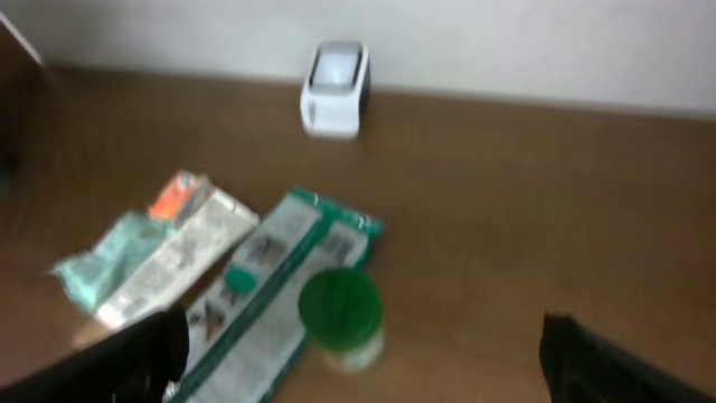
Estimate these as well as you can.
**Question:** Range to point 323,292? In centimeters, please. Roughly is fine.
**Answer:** 29

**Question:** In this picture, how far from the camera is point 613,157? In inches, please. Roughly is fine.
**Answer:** 18

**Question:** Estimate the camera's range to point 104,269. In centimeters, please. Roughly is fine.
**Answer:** 40

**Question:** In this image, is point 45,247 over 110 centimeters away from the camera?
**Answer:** No

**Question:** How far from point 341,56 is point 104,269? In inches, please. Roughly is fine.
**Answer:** 16

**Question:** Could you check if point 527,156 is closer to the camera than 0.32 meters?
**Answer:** No

